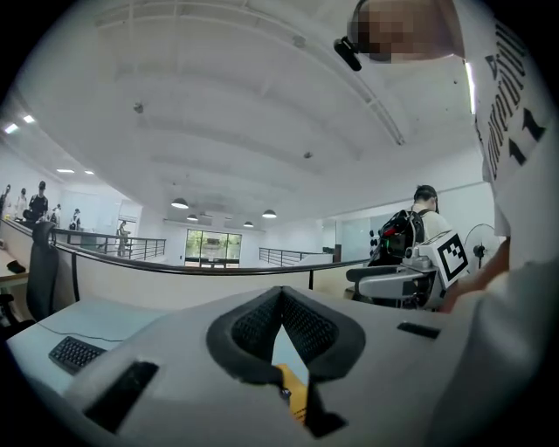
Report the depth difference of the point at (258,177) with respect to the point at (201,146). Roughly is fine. 168 cm
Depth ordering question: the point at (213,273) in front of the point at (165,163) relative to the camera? yes
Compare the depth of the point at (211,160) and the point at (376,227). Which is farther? the point at (376,227)
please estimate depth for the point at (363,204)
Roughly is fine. 322 cm
